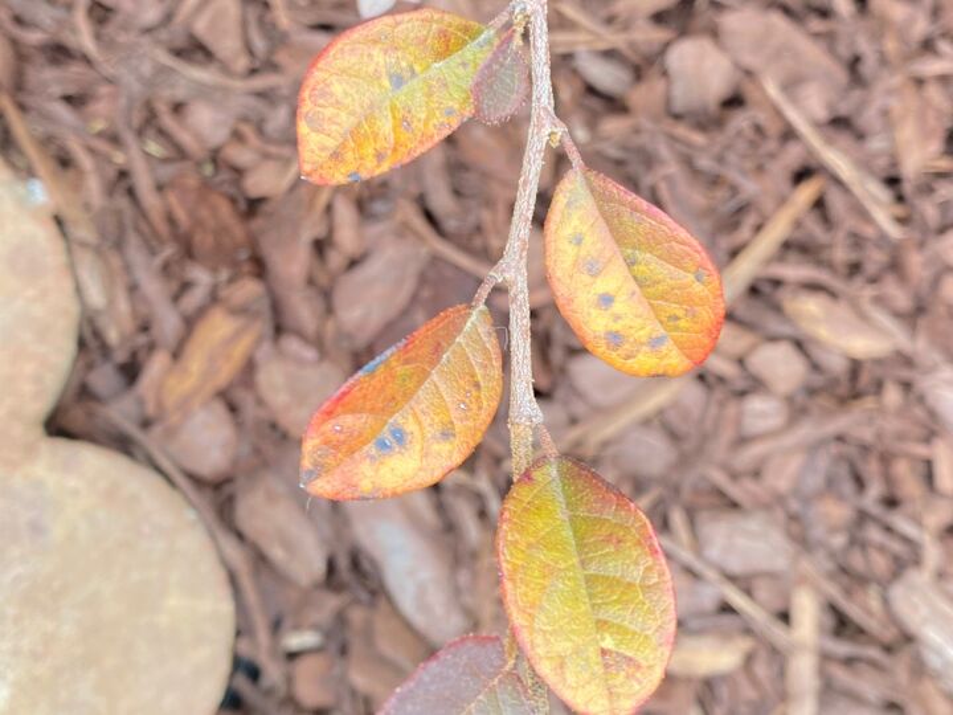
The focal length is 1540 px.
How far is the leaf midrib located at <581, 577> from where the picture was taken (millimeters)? ~191 millimeters
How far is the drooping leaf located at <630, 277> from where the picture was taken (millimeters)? ~197 millimeters
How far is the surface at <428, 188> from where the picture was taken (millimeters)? ~289 millimeters
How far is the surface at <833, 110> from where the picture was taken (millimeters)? ~288 millimeters
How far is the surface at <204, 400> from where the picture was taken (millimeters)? ~288 millimeters
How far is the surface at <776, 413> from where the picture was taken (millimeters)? ~295 millimeters
